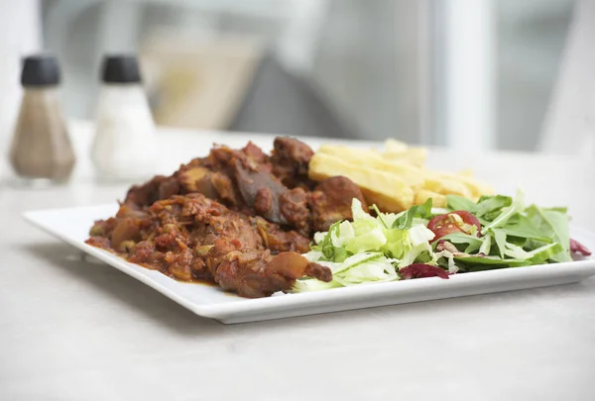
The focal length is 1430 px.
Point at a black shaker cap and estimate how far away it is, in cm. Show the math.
Location: (120, 69)
Opposite edges: (101, 67), (140, 72)
Span in pixels = sqrt((140 - 101)^2 + (72 - 67)^2) = 39 px
Physical span ≈ 2.9 cm
Distance = focal length * physical span / span in pixels = 1430 * 2.9 / 39 = 106.3 cm
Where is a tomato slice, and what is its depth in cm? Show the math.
Location: (454, 224)
Opposite edges: (427, 226), (480, 223)
Span in pixels = sqrt((480 - 427)^2 + (226 - 223)^2) = 53 px
Physical span ≈ 2.8 cm
Distance = focal length * physical span / span in pixels = 1430 * 2.8 / 53 = 75.5 cm
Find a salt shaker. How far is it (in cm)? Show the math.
Location: (41, 126)
Opposite edges: (39, 55), (44, 181)
Span in pixels = sqrt((44 - 39)^2 + (181 - 55)^2) = 126 px
Physical span ≈ 9.4 cm
Distance = focal length * physical span / span in pixels = 1430 * 9.4 / 126 = 106.7 cm
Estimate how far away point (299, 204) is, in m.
0.777
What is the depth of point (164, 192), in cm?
80.5
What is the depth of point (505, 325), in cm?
68.0
